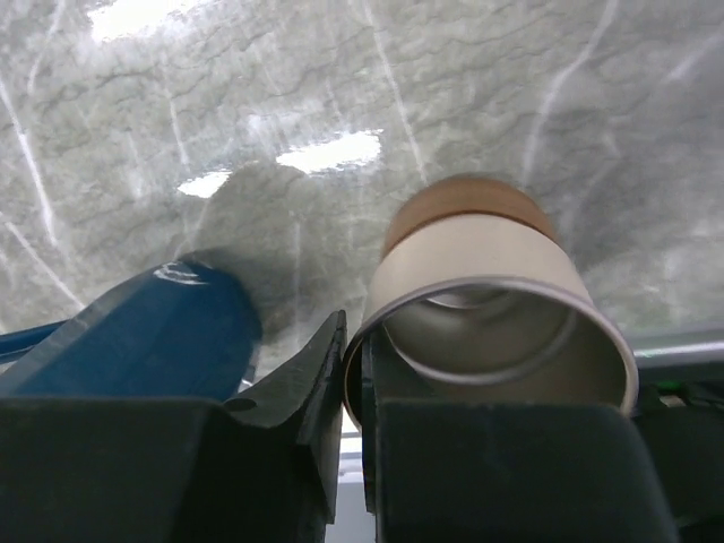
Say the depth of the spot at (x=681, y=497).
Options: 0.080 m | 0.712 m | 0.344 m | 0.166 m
0.166 m
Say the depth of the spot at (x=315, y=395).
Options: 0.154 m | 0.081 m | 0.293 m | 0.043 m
0.081 m
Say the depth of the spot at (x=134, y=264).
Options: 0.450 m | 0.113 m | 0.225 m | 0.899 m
0.225 m
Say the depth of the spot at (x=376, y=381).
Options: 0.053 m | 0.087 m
0.087 m
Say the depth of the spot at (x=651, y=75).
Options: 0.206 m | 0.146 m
0.146 m
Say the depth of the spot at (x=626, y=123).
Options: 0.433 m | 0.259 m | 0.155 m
0.155 m
